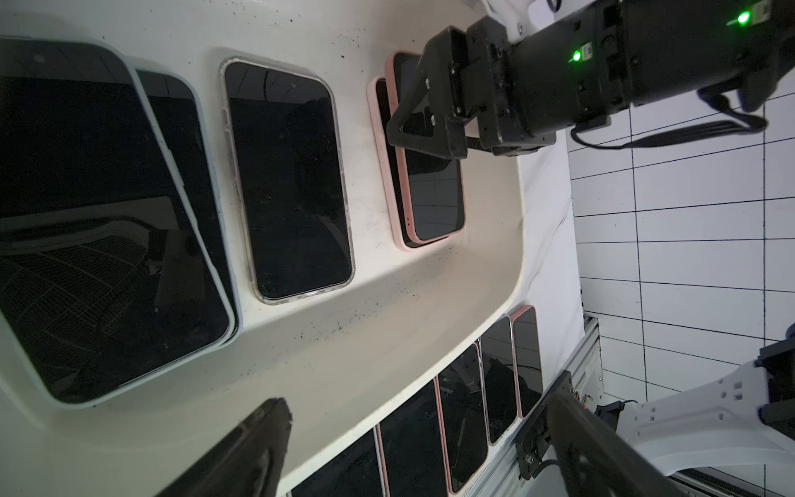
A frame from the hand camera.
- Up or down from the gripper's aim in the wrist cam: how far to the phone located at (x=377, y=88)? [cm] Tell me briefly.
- A correction of 9.5 cm up.
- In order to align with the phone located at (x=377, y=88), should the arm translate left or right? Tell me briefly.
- My answer: left.
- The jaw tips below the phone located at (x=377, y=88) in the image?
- Yes.
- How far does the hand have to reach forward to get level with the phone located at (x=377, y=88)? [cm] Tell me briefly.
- Roughly 21.8 cm.
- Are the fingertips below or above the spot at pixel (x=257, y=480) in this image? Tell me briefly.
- The fingertips appear above the spot at pixel (x=257, y=480) in the image.
